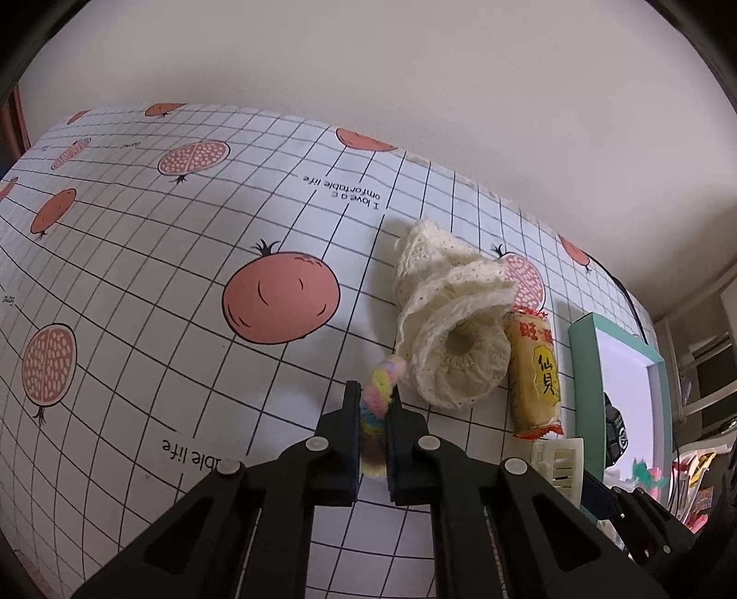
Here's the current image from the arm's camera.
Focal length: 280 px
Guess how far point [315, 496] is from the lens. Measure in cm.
Approximately 6.5 centimeters.
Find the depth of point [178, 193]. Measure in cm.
About 17.4 centimeters from the camera.
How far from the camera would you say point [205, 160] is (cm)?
I'd estimate 19.8 centimeters.
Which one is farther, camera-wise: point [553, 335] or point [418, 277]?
Point [553, 335] is the farther one.
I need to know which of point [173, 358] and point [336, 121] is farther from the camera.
Point [336, 121] is more distant.
